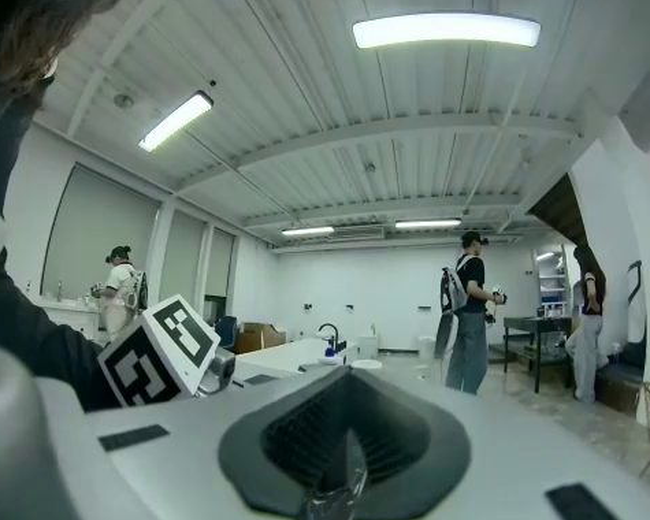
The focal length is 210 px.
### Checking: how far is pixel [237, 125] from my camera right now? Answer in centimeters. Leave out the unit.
205.2

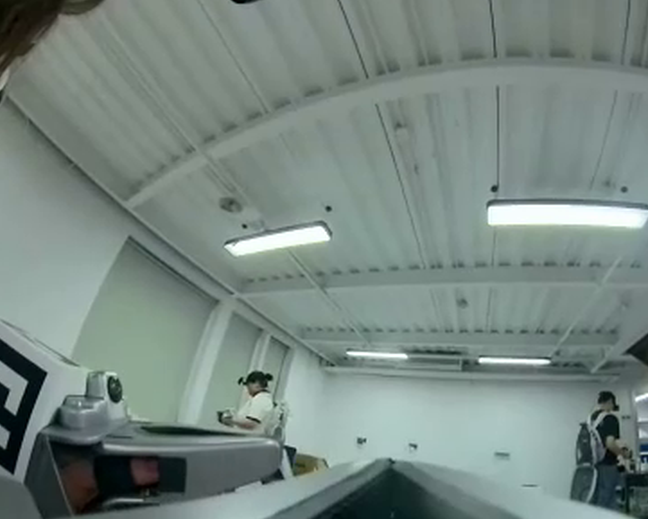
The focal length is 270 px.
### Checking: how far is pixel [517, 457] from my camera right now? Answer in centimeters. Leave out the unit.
302.1

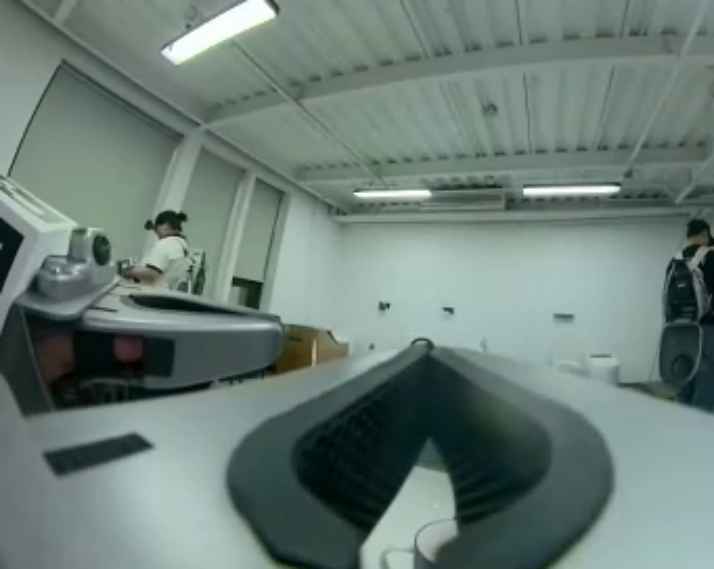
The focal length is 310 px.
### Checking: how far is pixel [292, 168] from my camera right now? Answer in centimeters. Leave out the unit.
457.9

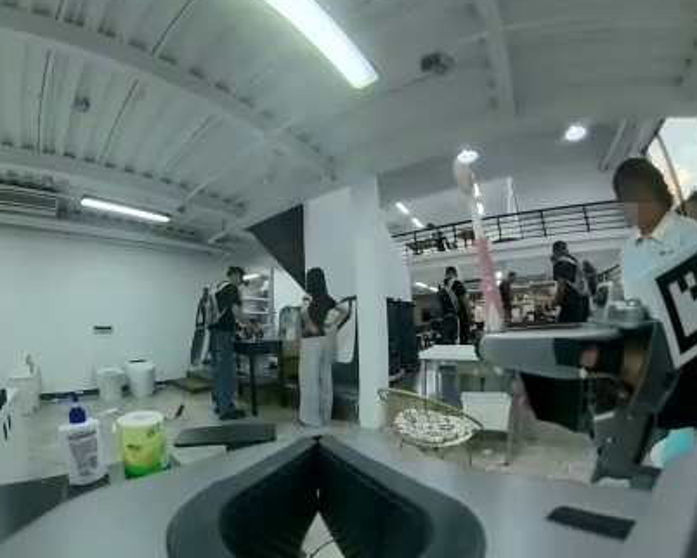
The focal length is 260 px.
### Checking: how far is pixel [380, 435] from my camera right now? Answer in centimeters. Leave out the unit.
204.9

